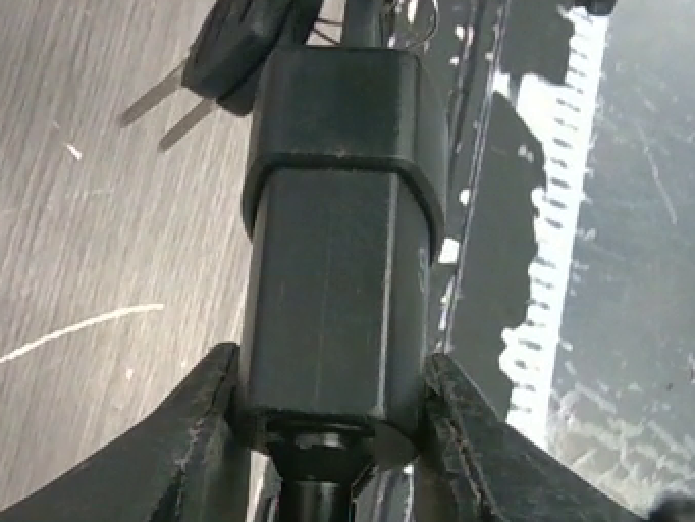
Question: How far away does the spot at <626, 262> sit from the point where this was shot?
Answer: roughly 48.1 cm

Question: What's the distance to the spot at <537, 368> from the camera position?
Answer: roughly 44.6 cm

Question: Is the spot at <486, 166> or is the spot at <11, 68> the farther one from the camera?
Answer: the spot at <486, 166>

